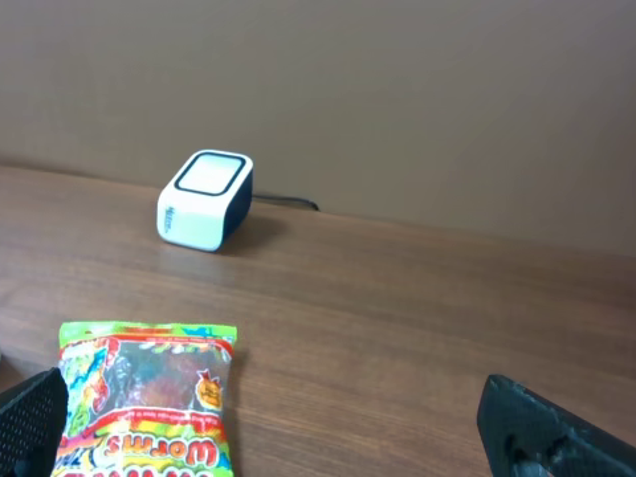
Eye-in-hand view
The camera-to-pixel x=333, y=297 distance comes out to 44.4 cm.
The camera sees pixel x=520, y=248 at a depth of 58.5 cm.
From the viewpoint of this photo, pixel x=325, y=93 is 56.1 cm away.
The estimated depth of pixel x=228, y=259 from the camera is 49.1 cm.
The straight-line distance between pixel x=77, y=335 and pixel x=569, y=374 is 40.1 cm.
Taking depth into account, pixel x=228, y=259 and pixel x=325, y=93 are 25.0 cm apart.
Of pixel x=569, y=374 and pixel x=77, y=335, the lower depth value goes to pixel x=77, y=335.
